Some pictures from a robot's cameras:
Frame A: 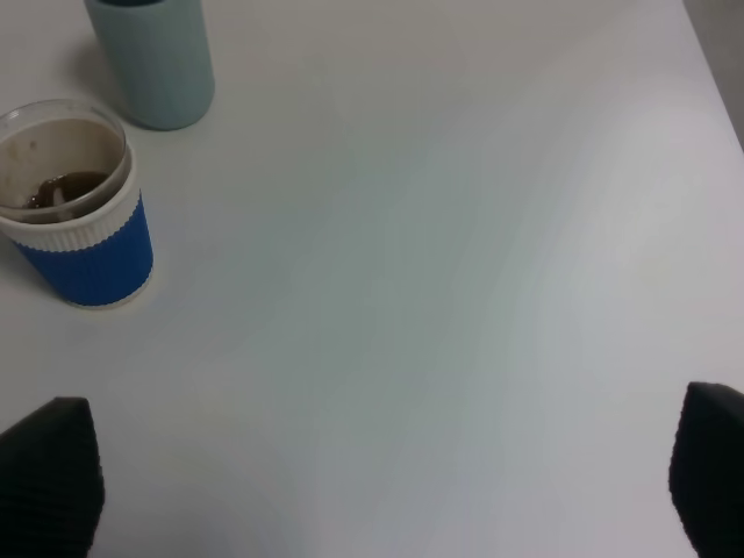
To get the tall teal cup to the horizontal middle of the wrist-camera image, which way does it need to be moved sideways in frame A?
right
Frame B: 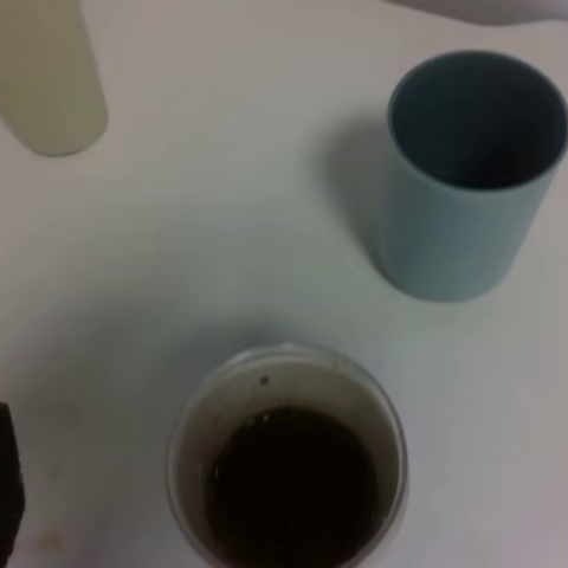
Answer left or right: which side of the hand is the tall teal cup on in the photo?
right
